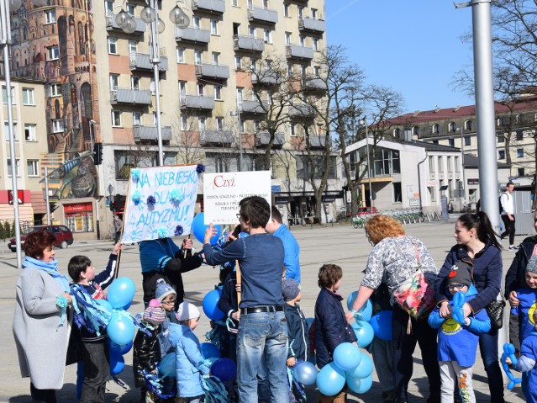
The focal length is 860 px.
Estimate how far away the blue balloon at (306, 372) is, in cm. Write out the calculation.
Endpoints: (292, 372), (318, 372)
Physical span: about 22.2 cm
Span in the image = 318 - 292 = 26 px
Depth = focal length * physical span / span in the image = 860 * 22.2 / 26 = 734.3 cm
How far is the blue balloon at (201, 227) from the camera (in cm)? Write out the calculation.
Endpoints: (193, 218), (220, 239)
Physical span: about 33.2 cm
Span in the image = sqrt((220 - 193)^2 + (239 - 218)^2) = 34 px
Depth = focal length * physical span / span in the image = 860 * 33.2 / 34 = 839.8 cm
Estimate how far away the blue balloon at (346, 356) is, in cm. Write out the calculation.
Endpoints: (346, 342), (346, 371)
Physical span: about 23.9 cm
Span in the image = 371 - 342 = 29 px
Depth = focal length * physical span / span in the image = 860 * 23.9 / 29 = 708.8 cm
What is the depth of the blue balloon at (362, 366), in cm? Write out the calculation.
Endpoints: (365, 350), (347, 376)
Physical span: about 26.5 cm
Span in the image = sqrt((365 - 347)^2 + (376 - 350)^2) = 32 px
Depth = focal length * physical span / span in the image = 860 * 26.5 / 32 = 712.2 cm
